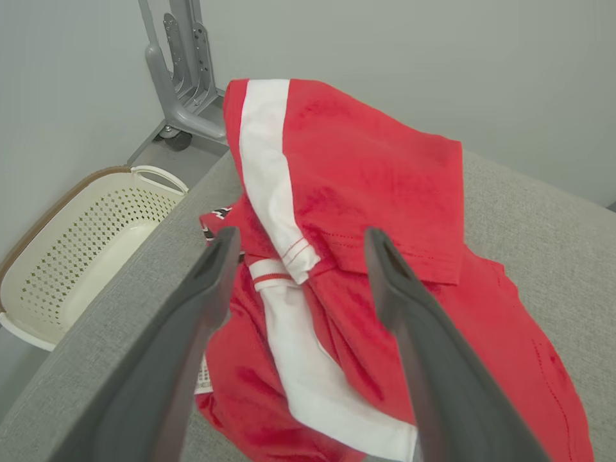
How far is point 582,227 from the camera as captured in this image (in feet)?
1.01

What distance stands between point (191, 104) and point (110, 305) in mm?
567

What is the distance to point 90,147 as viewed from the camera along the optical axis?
496 millimetres

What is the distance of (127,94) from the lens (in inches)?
20.78

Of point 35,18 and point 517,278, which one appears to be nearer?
point 517,278

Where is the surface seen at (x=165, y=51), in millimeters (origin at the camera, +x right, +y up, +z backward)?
(-272, 345, -572)

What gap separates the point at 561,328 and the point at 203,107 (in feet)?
2.26

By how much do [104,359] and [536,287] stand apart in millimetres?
328

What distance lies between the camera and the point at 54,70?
0.39m

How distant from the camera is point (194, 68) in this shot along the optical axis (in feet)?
2.02

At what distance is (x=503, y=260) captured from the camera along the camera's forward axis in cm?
27.3

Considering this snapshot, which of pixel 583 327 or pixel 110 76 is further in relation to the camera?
pixel 110 76

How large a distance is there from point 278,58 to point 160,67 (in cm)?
22.3

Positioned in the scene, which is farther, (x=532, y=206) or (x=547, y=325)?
(x=532, y=206)

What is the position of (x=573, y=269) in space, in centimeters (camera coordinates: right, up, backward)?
(23.1, -3.4, -27.8)

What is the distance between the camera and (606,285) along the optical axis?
273mm

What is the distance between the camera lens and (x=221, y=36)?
21.93 inches
